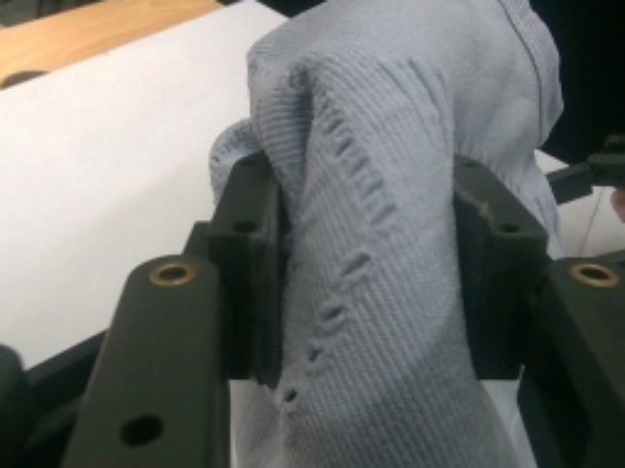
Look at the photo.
what is distance of the spot at x=207, y=67 to the camera
(in centimeters) -> 46.1 cm
The spot at x=582, y=229 closer than 30 cm to the lens? Answer yes or no. -> no
What is the true 3D distance from the spot at x=582, y=229 to the spot at x=40, y=319 in centimeters? -> 37.8 cm
